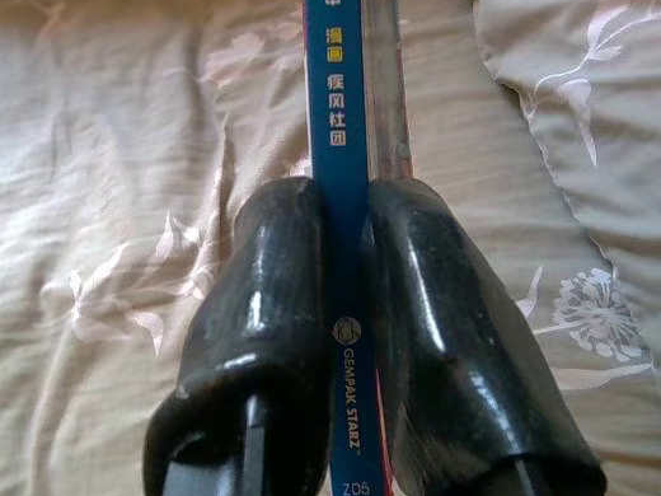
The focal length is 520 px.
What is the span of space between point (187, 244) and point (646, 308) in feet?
0.99

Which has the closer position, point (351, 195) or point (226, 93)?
point (351, 195)

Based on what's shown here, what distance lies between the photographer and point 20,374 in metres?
0.34

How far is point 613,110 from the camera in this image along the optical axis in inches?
11.90

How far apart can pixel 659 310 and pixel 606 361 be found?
0.04m

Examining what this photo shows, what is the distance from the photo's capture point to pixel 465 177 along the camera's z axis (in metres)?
0.38

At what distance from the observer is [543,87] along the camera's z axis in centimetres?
35.0

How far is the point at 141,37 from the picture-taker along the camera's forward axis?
49.3cm

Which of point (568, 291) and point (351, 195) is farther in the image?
point (568, 291)

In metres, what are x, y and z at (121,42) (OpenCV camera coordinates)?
(-0.205, -0.201, 0.492)

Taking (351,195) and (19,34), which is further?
(19,34)

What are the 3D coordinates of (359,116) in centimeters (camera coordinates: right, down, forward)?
(0.5, -2.4, 9.3)

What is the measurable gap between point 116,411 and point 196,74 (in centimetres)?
30.0

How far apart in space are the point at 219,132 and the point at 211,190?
0.06 meters

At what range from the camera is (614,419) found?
0.29 metres

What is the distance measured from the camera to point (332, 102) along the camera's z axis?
9.3 cm

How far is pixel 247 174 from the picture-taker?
403 millimetres

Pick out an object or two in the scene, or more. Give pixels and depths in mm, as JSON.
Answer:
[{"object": "thin book", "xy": [338, 132], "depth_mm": 93}]
